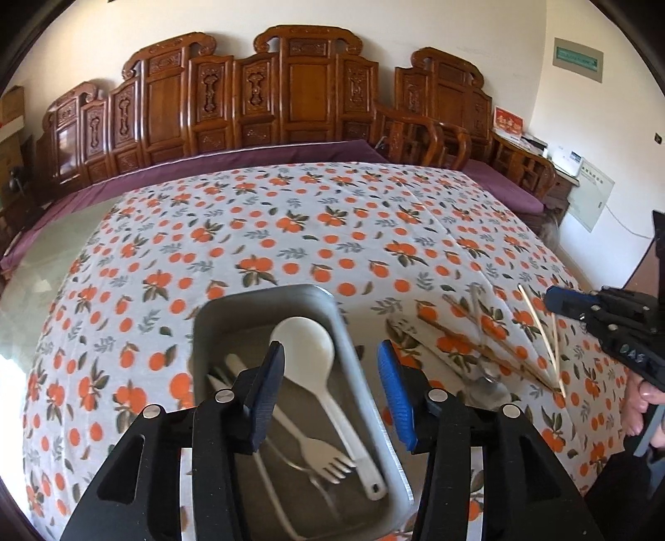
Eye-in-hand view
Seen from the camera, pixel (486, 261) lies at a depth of 365 millimetres.
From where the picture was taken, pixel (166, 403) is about 182 millimetres away.
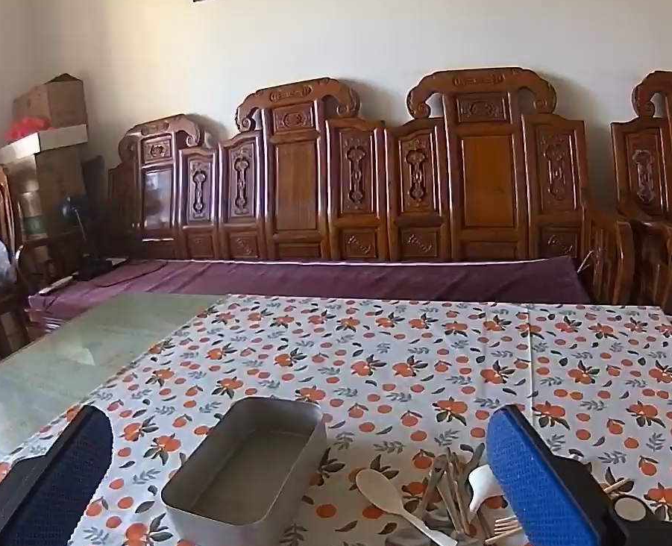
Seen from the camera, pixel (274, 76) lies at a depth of 1716 millimetres.
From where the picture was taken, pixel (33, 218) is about 1844 millimetres away.
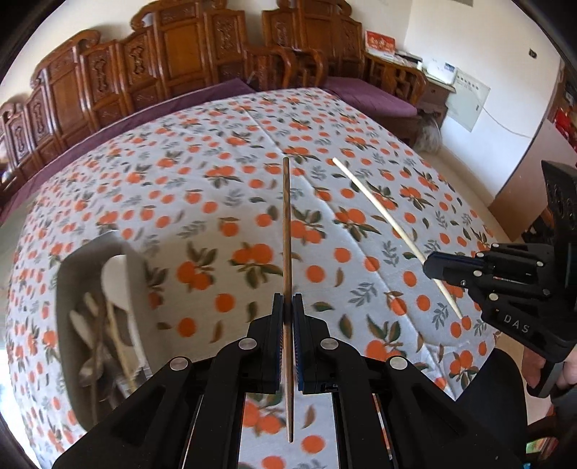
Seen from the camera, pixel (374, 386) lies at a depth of 66 millimetres.
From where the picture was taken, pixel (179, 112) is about 480 millimetres away.
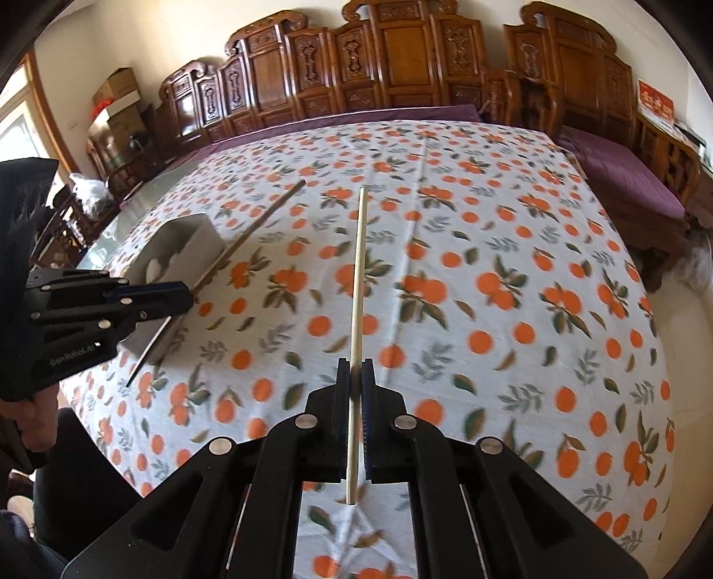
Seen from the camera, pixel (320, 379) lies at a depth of 211 millimetres.
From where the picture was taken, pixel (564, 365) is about 171 millimetres away.
